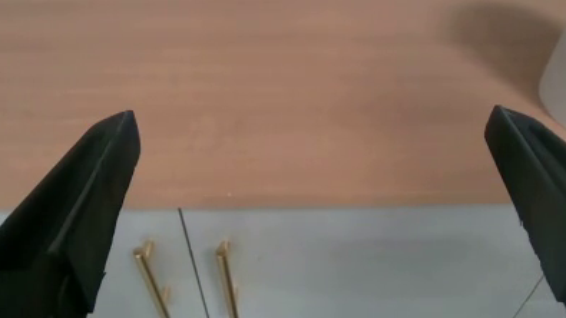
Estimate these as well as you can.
[request] Along the optical axis, what's the offset from pixel (363, 244) to pixel (33, 12)? In m, please. Round it.
[reply] About 0.17 metres
[request] Checking: how far is pixel (380, 242) from pixel (33, 12)? In m, please. Round it.
[reply] About 0.56 metres
[request] Report the depth value at pixel (394, 86). In m, please. Round it.
[reply] About 0.52 metres
[request] At what distance from the camera does pixel (169, 290) appear? In m, please. Round it.
[reply] About 0.54 metres
[request] Q: distance between pixel (394, 86) and pixel (314, 242)? In m, please. Round it.
[reply] About 0.19 metres
[request] How far is pixel (379, 95) to pixel (169, 290)? In m, please. Round it.
[reply] About 0.32 metres
